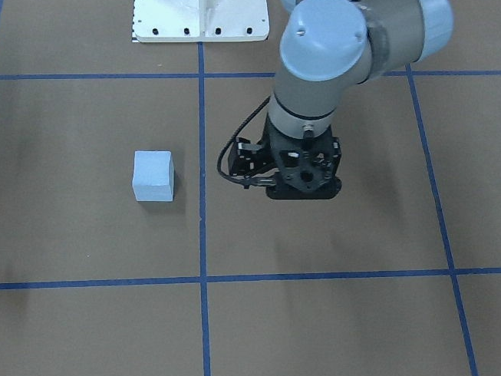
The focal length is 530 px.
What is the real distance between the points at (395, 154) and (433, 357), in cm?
35.8
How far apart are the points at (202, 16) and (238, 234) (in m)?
0.431
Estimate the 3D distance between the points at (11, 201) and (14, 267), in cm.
11.8
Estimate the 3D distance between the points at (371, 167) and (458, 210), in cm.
16.4
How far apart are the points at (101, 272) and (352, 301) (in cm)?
39.8
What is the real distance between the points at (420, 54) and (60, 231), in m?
0.596
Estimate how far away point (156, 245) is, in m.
0.851
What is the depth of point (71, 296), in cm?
81.5
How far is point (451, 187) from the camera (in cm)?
92.4
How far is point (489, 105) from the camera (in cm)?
100.6
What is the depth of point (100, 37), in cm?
102.0
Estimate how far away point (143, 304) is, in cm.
81.4
